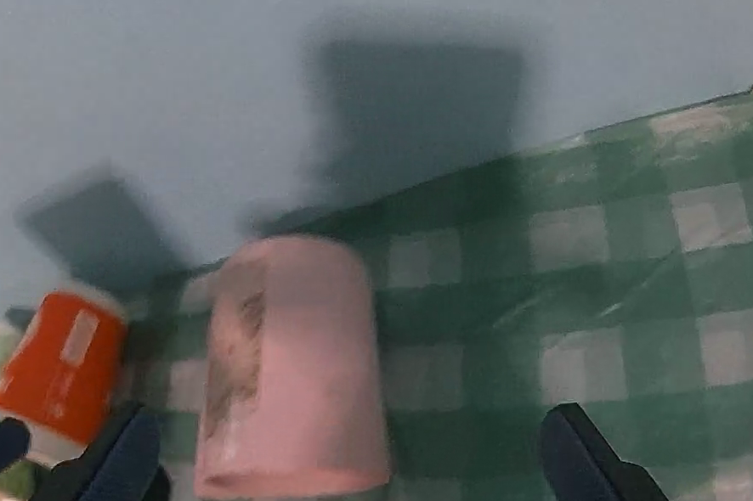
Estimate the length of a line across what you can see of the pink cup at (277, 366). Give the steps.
True size: about 6.5 cm
Edges: (208, 369), (377, 364)
Size in the image = sqrt((377 - 208)^2 + (369 - 364)^2) = 169 px
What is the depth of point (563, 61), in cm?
19.4
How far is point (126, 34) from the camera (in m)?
0.173
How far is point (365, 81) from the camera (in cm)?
20.5
